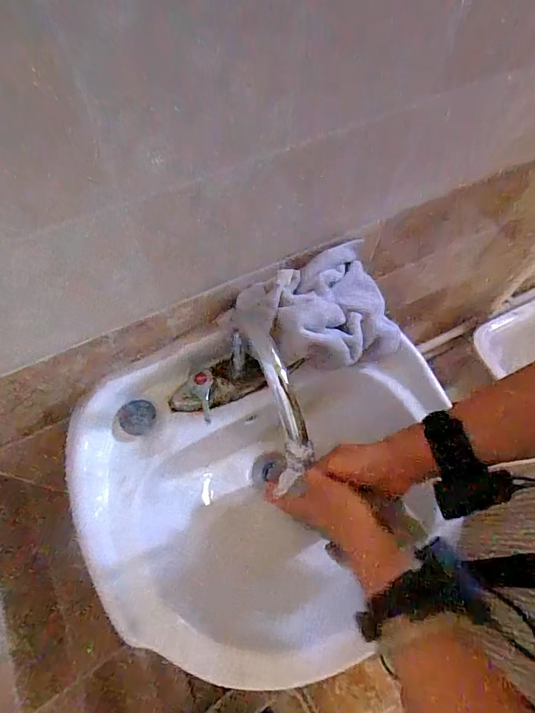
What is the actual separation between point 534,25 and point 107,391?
22.06 inches

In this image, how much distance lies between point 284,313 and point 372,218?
0.20 m

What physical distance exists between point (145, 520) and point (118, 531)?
3.8cm

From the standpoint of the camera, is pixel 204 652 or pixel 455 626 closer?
pixel 455 626

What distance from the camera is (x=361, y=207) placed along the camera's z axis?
512 millimetres

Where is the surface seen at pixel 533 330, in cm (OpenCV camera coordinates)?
(88.5, -8.7, 134.1)

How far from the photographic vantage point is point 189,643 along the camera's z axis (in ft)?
1.41

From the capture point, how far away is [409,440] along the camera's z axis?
42.9 centimetres

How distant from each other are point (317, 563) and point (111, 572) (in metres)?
0.26

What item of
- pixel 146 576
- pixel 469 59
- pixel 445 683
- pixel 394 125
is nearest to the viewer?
pixel 445 683

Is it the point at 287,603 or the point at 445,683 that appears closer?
the point at 445,683

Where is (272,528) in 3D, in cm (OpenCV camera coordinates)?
(0.6, 24.1, 56.4)

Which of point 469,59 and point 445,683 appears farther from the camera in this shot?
point 469,59

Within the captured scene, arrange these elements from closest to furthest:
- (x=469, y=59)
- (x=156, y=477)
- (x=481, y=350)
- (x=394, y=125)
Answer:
(x=469, y=59), (x=394, y=125), (x=156, y=477), (x=481, y=350)

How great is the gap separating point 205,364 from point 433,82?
372mm

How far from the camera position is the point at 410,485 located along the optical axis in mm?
423

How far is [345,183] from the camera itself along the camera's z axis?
462mm

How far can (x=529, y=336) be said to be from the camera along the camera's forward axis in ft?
4.44

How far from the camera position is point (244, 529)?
0.55 m

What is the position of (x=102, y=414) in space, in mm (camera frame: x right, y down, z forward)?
(-200, 70, 488)

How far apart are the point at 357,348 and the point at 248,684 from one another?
0.38 metres

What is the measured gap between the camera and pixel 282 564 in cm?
53.3

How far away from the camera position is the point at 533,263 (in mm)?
1015
